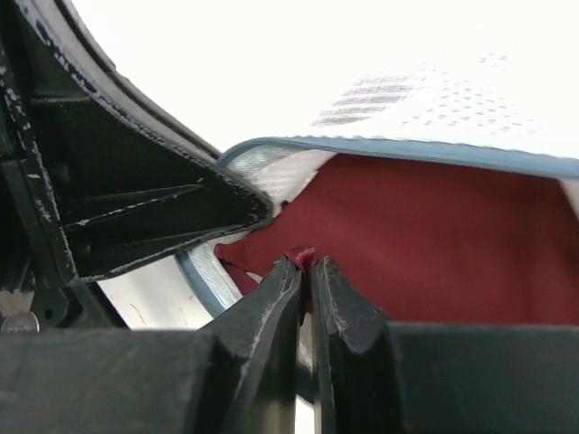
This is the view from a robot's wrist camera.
Prompt: Can you estimate how far the red bra seen at <440, 235> is from pixel <8, 88> in inches? Just the number.
Response: 6.4

Prompt: Find the depth of the red bra seen at <440, 235>. Give it in inches. Just the number.
Response: 6.9

Prompt: Give me the range from the camera to pixel <8, 88>. Give it in inches. Just the number.
Response: 4.1

Prompt: Does pixel <190, 164> appear deeper in the image than pixel <147, 316>?
Response: no

Prompt: Would you say pixel <159, 291> or pixel <186, 141> is farther from the camera?
Response: pixel <159, 291>

